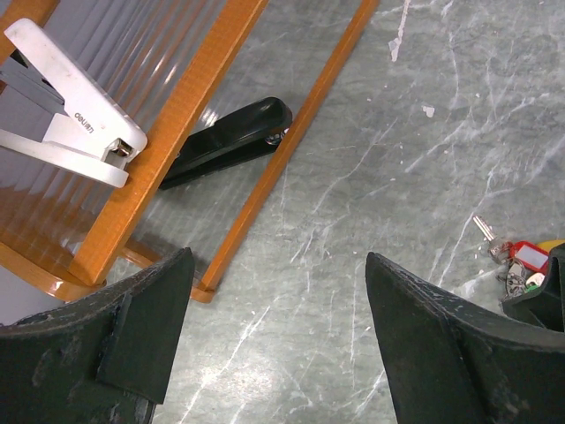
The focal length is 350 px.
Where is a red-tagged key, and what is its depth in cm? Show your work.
Position in the image: (534, 258)
Endpoints: (525, 267), (536, 246)
Size in the image = √((536 − 525)² + (267 − 246)²) = 24 px
Actual size ≈ 2.3 cm
Depth = focal length × actual size ÷ size in the image = 350 × 2.3 ÷ 24 = 33.5 cm
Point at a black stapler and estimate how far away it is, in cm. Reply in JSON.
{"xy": [250, 132], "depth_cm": 30.0}
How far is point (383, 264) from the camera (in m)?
0.12
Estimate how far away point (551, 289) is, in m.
0.24
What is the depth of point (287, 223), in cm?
35.8
